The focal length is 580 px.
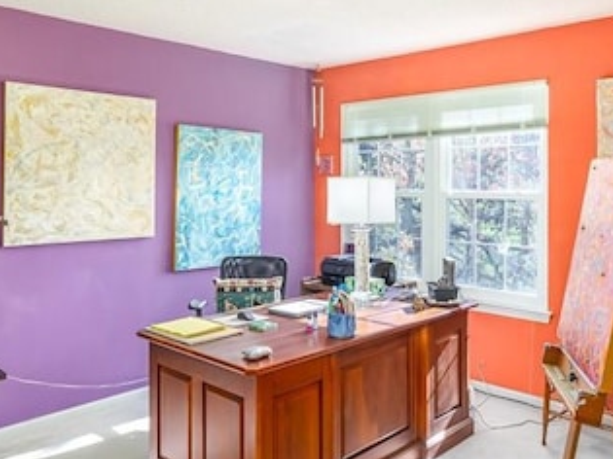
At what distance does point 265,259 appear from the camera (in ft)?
13.1

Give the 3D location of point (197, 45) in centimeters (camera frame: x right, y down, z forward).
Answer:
(-81, -138, 431)

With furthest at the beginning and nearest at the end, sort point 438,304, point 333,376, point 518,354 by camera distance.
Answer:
point 518,354 → point 438,304 → point 333,376

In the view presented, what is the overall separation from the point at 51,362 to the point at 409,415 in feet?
7.29

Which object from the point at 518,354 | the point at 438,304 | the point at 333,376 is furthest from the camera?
the point at 518,354

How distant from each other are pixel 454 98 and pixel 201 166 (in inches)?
76.8

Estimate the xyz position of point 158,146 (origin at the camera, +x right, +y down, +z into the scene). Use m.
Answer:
(-1.05, -0.60, 4.16)

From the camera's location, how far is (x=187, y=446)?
2.63m

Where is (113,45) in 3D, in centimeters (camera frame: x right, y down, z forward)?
(-129, -124, 389)

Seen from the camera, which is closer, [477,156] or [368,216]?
[368,216]

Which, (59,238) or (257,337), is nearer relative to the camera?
(257,337)

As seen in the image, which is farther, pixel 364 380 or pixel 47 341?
pixel 47 341

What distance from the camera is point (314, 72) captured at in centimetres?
518

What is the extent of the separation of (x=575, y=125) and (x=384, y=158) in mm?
1561

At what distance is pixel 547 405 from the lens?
3308 mm

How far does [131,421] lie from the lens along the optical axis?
12.2 ft

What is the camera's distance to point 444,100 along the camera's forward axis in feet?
14.0

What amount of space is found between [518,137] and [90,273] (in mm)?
3041

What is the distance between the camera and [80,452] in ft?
10.8

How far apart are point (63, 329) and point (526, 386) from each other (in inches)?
120

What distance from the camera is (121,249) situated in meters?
4.02

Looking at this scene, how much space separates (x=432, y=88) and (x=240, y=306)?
7.13 ft

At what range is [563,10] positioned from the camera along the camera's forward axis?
333cm
